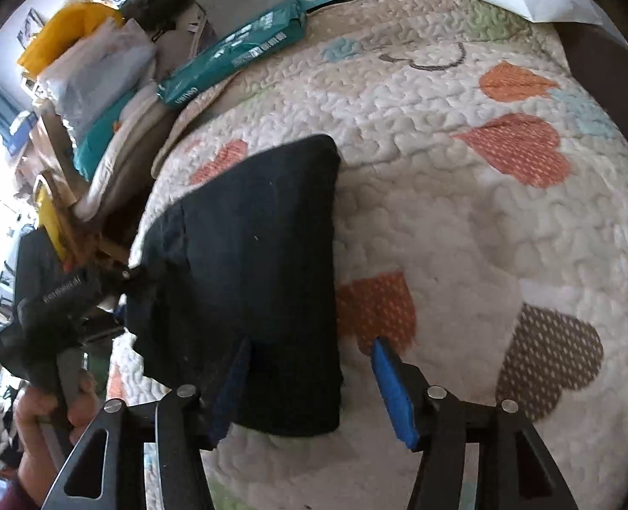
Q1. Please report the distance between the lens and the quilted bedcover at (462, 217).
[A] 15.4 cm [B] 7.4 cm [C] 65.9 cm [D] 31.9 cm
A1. A

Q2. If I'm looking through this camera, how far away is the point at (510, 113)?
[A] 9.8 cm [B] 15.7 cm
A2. B

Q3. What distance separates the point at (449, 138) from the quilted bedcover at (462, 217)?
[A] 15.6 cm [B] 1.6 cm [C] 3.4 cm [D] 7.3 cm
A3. D

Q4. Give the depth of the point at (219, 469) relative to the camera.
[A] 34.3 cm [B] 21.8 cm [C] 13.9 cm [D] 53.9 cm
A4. C

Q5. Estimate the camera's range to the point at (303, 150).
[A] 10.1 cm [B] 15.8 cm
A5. B

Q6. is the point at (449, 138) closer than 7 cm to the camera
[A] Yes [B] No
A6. B

